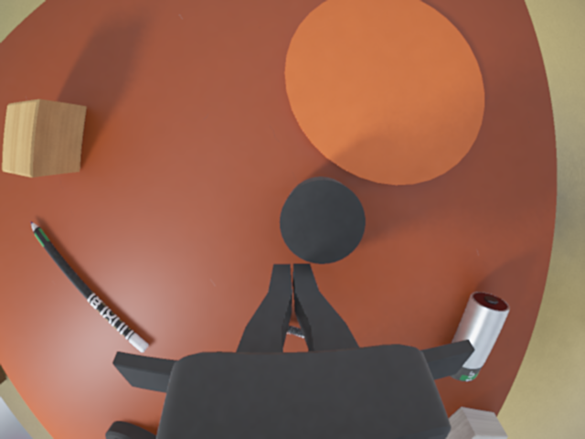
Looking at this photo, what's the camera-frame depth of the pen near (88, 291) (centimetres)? Its depth is about 14.6 centimetres.
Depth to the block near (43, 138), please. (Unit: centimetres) It's 9.7 centimetres away.
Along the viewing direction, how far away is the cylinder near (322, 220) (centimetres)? That's 10.6 centimetres.
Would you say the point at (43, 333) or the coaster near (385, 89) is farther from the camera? The point at (43, 333) is further.
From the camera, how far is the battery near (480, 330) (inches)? Somewhere near 4.5 inches.
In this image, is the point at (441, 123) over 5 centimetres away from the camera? Yes
